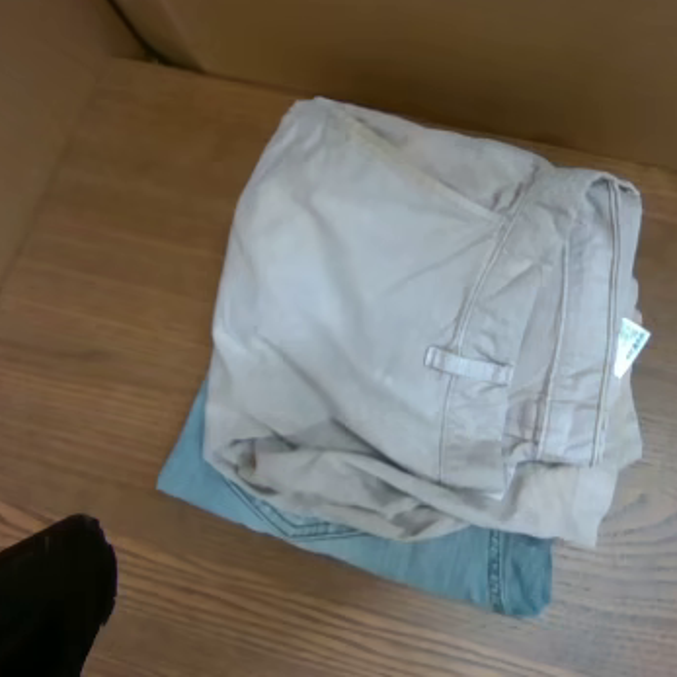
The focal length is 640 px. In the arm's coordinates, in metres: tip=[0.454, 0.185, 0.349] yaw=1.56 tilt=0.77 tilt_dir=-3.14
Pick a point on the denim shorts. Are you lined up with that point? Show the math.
Denim shorts: at (367, 545)
Where the gripper would land if lowered vertically: (413, 539)
Gap right in the picture ≈ -0.029 m
Gap up in the picture ≈ -0.004 m
Picture right, in the arm's axes = (cos(yaw), sin(yaw)) = (cos(1.56), sin(1.56)) = (0.011, 1.000)
Picture up, in the arm's axes = (-sin(yaw), cos(yaw)) = (-1.000, 0.011)
Move = gap right · picture right + gap up · picture up = -0.029 · (0.011, 1.000) + (-0.004) · (-1.000, 0.011) = (0.004, -0.029) m
Target = tip + move = (0.454, 0.185) + (0.004, -0.029) = (0.458, 0.156) m
Length of the move = √(0.004² + (-0.029)²) = 0.029 m
Lined up (within 0.02 m)? 0.029 ≥ 0.02, so no
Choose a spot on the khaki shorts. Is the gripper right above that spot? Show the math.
Khaki shorts: at (408, 346)
Where the gripper would land if lowered vertically: (413, 539)
Gap right in the picture ≈ -0.004 m
Gap up in the picture ≈ 0.116 m
Picture right, in the arm's axes = (cos(yaw), sin(yaw)) = (cos(1.56), sin(1.56)) = (0.011, 1.000)
Picture up, in the arm's axes = (-sin(yaw), cos(yaw)) = (-1.000, 0.011)
Move = gap right · picture right + gap up · picture up = -0.004 · (0.011, 1.000) + 0.116 · (-1.000, 0.011) = (-0.116, -0.003) m
Target = tip + move = (0.454, 0.185) + (-0.116, -0.003) = (0.338, 0.182) m
Length of the move = √((-0.116)² + (-0.003)²) = 0.116 m
Lined up (within 0.02 m)? 0.116 ≥ 0.02, so no
